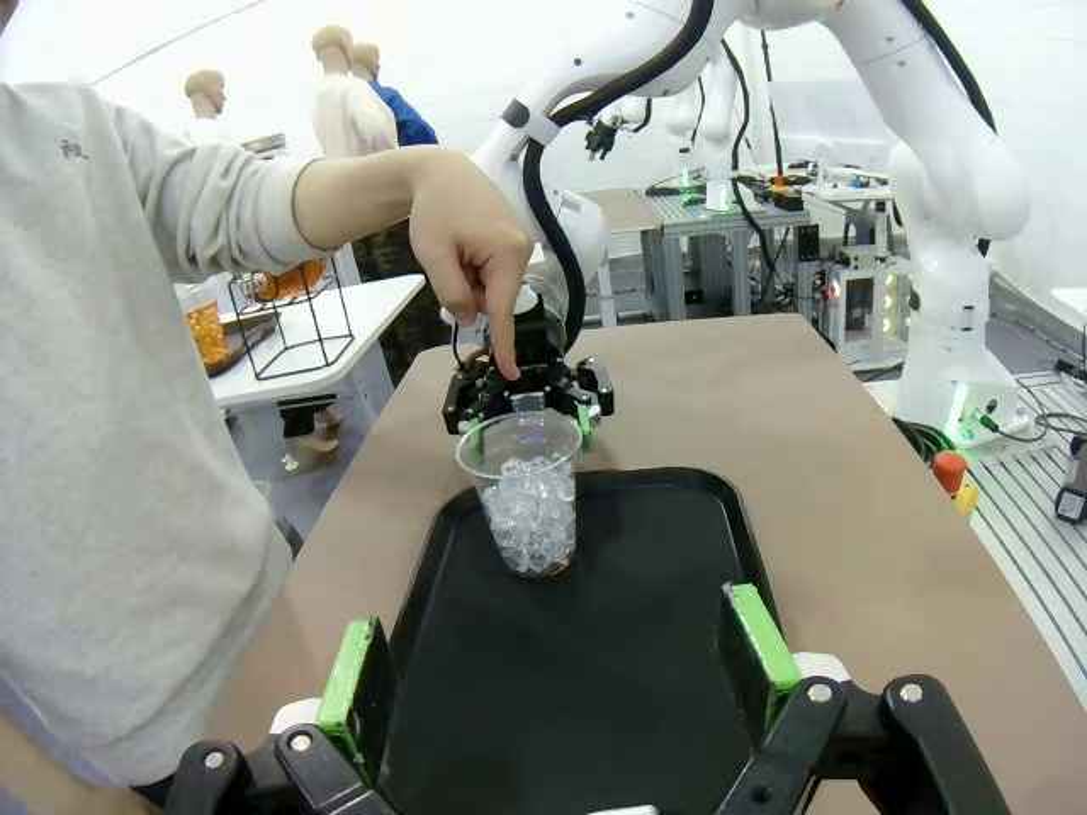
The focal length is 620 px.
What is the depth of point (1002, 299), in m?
2.372
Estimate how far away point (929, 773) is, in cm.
7.1
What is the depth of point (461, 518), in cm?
54.9
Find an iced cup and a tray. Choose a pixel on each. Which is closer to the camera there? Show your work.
Iced cup: at (527, 479), depth ≈ 42.0 cm
Tray: at (564, 695), depth ≈ 36.6 cm
Comparison: 36.6 < 42.0
Closer: tray
